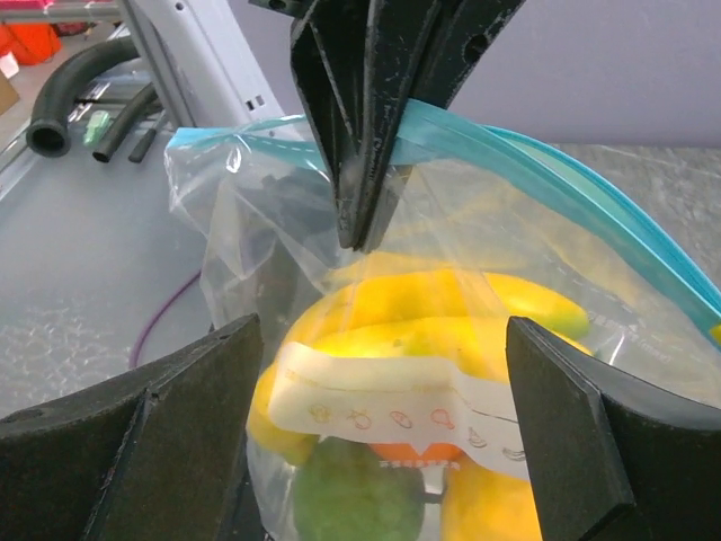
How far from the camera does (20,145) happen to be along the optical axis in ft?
2.634

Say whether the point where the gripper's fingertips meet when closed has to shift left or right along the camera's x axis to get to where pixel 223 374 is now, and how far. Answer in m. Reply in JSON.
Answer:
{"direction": "left", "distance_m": 0.040}

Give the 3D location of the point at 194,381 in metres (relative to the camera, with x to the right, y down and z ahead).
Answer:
(-0.034, 0.023, 0.104)

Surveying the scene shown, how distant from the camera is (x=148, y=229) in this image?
655mm

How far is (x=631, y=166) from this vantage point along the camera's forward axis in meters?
0.651

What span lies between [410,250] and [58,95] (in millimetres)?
870

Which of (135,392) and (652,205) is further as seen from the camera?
(652,205)

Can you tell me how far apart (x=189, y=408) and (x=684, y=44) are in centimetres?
73.5

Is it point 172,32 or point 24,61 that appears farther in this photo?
point 24,61

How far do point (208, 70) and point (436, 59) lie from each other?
31.1 cm

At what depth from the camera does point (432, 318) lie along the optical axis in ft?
0.597

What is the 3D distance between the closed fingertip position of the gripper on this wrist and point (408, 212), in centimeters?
4.7

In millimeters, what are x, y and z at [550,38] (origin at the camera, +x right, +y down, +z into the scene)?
(247, -301, 612)

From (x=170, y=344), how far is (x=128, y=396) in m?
0.474

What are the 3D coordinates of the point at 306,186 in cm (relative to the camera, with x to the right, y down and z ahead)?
(-2.1, -3.3, 19.6)

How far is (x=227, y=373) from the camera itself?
0.123 metres

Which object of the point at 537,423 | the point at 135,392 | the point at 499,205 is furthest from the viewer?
the point at 499,205

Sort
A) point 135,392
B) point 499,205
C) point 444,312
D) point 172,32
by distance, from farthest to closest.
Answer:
1. point 172,32
2. point 444,312
3. point 499,205
4. point 135,392

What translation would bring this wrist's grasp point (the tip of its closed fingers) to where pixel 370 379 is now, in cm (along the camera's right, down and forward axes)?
(-0.4, 2.3, 3.7)

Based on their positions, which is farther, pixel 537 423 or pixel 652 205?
pixel 652 205

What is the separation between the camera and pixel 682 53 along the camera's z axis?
1.954 ft

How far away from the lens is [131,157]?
0.744 m

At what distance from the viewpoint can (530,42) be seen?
2.033 ft

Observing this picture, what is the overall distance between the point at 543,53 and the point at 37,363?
701 millimetres

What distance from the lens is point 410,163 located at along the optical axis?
16.4cm

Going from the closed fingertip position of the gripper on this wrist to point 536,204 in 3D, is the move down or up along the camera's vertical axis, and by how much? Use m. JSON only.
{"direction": "up", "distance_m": 0.039}
